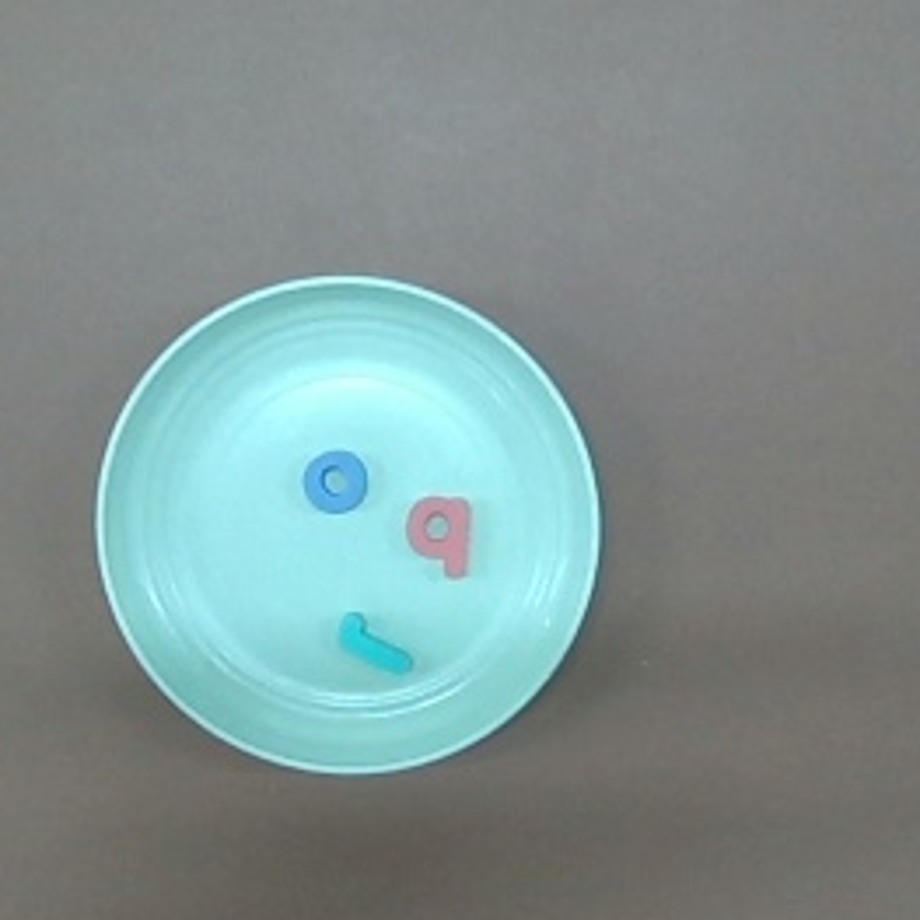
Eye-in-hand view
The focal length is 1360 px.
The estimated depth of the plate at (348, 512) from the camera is 55 cm.
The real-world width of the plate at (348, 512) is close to 20 cm.
